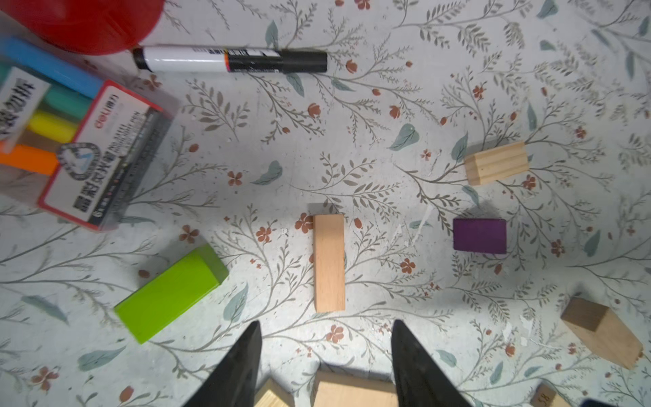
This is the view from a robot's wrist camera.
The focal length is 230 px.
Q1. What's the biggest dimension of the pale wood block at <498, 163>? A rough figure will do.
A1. 6 cm.

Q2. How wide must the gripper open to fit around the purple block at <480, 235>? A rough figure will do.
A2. 3 cm.

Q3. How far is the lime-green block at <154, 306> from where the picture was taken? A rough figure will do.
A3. 15 cm.

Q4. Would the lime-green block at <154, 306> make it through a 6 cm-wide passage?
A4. Yep.

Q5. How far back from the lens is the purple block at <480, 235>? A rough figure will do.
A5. 21 cm.

